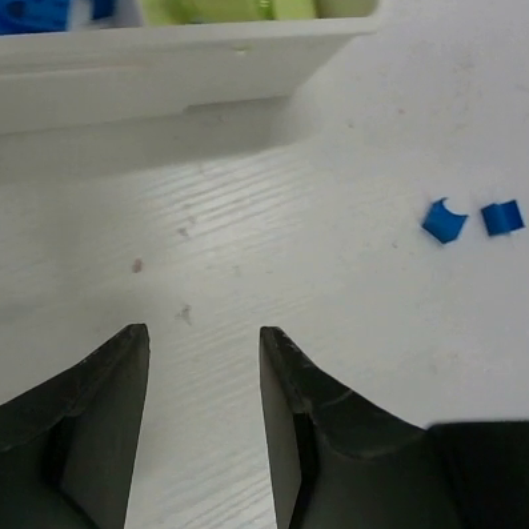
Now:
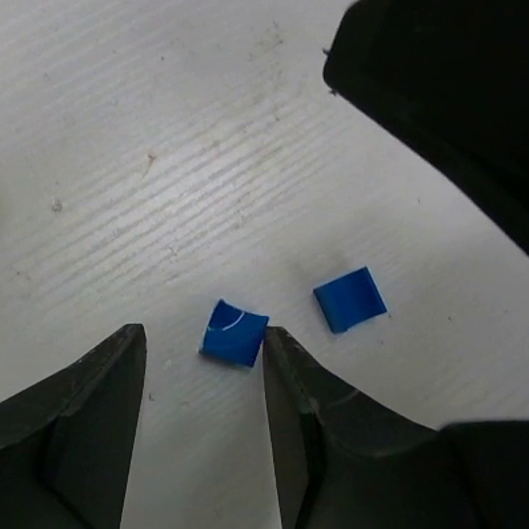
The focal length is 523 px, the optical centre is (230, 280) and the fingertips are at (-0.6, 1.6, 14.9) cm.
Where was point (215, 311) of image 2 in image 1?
[433, 206]
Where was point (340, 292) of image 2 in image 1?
[496, 212]
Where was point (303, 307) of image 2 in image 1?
[473, 216]
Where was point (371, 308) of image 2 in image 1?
[516, 224]
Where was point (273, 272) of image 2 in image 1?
[459, 193]
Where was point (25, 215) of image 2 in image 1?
[332, 125]
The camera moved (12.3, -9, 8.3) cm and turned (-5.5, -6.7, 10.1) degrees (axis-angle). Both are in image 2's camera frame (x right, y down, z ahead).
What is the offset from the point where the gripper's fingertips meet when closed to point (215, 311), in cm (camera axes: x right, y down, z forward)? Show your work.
In image 1: (433, 206)
Lens distortion: small
Without the rotation = (433, 206) rotated by (5.5, 6.7, -10.1) degrees = (490, 106)
Shift in x = 490 − 215 = 275 px
Pixels from centre = 490 − 230 = 260 px
Depth = (focal length × move right − pixels from centre × move ahead) / shift = (523 × 12.3 − 260 × 8.3) / 275 = (6432.9 − 2158) / 275 = 4274.9 / 275 = 15.5 cm
Right of the camera = (x − centre x) × depth / focal length = (215 − 230) × 15.5 / 523 = -0.4 cm
Down from the camera = (y − centre y) × depth / focal length = (311 − 280) × 15.5 / 523 = 0.9 cm
Offset = (right, down, depth) − fingertips = (-0.4, 0.9, 15.5) − (-0.6, 1.6, 14.9) = (0.2, -0.7, 0.6) cm
Between the fingers? maybe
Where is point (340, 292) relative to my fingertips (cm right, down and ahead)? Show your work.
In image 1: (496, 212)
Lens distortion: small
Without the rotation = (496, 212) rotated by (5.5, 6.7, -10.1) degrees = (562, 98)
Shift in x = 562 − 340 = 222 px
Pixels from centre = 562 − 230 = 332 px
Depth = (focal length × move right − pixels from centre × move ahead) / shift = (523 × 12.3 − 332 × 8.3) / 222 = (6432.9 − 2755.6) / 222 = 3677.3 / 222 = 16.6 cm
Right of the camera = (x − centre x) × depth / focal length = (340 − 230) × 16.6 / 523 = 3.5 cm
Down from the camera = (y − centre y) × depth / focal length = (292 − 280) × 16.6 / 523 = 0.4 cm
Offset = (right, down, depth) − fingertips = (3.5, 0.4, 16.6) − (-0.6, 1.6, 14.9) = (4.1, -1.2, 1.7) cm
Between the fingers? no
